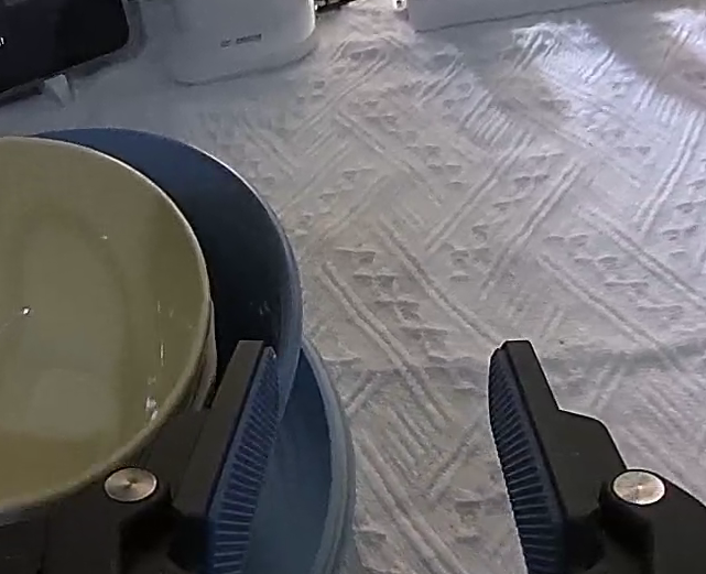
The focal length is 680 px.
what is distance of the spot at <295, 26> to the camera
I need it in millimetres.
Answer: ~410 millimetres.
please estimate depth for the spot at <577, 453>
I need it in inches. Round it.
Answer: ~4 inches.
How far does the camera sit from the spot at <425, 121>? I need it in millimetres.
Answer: ~341 millimetres.
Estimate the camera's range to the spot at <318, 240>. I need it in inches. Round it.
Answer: ~12 inches.
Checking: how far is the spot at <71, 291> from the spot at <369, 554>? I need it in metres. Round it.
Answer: ~0.12 metres.
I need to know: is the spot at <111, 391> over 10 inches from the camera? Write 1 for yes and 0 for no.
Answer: 0
